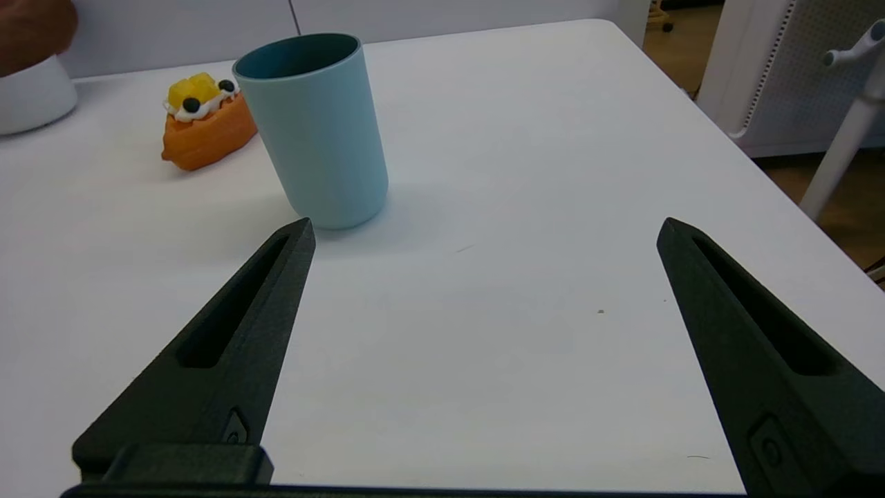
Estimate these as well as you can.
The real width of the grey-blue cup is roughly 8 cm.
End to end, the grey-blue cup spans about 14 cm.
